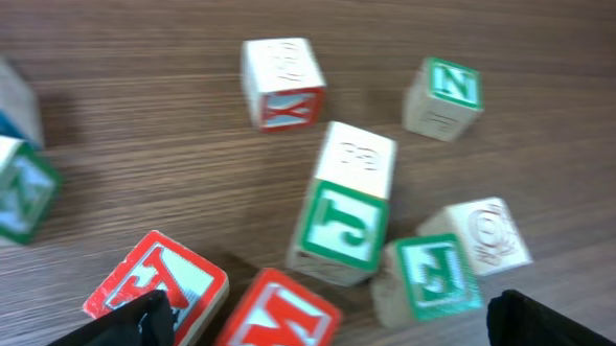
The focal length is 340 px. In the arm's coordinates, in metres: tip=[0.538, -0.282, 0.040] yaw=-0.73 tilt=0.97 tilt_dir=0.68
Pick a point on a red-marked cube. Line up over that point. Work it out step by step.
Red-marked cube: at (273, 343)
Spot straight below the gripper: (318, 318)
Gap right in the picture ≈ -0.014 m
Gap up in the picture ≈ -0.008 m
Picture right, in the arm's axes = (cos(yaw), sin(yaw)) = (cos(-0.73), sin(-0.73)) = (0.745, -0.667)
Picture up, in the arm's axes = (-sin(yaw), cos(yaw)) = (0.667, 0.745)
Move = gap right × picture right + gap up × picture up = -0.014 × (0.745, -0.667) + (-0.008) × (0.667, 0.745) = (-0.016, 0.003) m
Target = tip + move = (0.538, -0.282) + (-0.016, 0.003) = (0.522, -0.279) m
Distance to move = √((-0.016)² + 0.003²) = 0.016 m
Lined up before the move (within 0.02 m)? 0.016 < 0.02, so yes
